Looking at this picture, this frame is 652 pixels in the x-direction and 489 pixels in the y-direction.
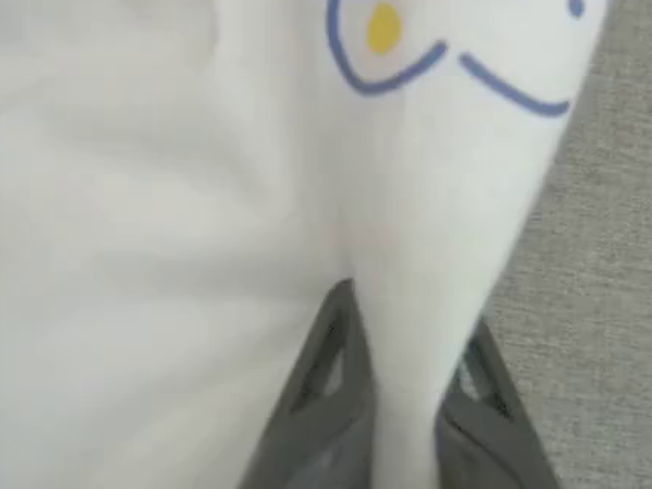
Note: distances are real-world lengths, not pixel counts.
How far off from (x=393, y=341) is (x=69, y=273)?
0.054 meters

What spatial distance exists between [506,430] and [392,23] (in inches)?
1.82

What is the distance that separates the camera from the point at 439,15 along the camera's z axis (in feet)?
0.267

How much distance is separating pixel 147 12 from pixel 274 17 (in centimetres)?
2.6

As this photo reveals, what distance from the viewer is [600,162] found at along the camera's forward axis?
0.172m

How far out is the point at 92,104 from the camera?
11.9 centimetres

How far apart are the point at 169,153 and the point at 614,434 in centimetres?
11.1

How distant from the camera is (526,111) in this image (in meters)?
0.082

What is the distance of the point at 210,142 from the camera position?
0.354 feet

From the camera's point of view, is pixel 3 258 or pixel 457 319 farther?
pixel 3 258

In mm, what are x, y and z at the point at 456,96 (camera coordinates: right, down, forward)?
(15, -16, 82)

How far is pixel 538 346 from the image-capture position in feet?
0.532

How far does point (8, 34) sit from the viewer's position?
0.434 feet

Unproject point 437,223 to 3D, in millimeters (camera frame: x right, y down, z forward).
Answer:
(13, -2, 83)

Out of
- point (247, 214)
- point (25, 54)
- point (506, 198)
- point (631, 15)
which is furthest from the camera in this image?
point (631, 15)

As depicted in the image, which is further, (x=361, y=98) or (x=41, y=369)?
(x=41, y=369)

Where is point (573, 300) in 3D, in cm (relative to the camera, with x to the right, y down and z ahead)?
(5.6, 1.3, 16.5)

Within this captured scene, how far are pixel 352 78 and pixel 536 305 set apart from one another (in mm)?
94

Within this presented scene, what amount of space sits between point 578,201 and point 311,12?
0.323 ft

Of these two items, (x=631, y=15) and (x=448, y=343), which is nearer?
(x=448, y=343)

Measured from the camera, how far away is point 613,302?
16.5 cm

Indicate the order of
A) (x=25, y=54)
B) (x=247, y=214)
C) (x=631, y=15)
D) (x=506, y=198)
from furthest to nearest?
1. (x=631, y=15)
2. (x=25, y=54)
3. (x=247, y=214)
4. (x=506, y=198)

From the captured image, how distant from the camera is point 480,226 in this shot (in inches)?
3.27
